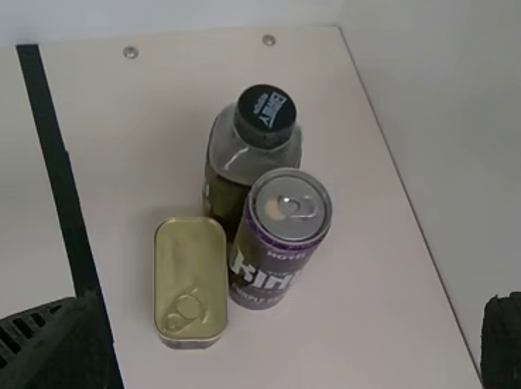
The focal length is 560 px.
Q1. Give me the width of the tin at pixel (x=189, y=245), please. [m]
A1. 0.054 meters

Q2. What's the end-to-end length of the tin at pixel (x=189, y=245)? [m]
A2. 0.103 meters

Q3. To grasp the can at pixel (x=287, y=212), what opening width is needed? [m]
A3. 0.051 meters

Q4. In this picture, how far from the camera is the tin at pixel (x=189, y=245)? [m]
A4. 0.437 meters

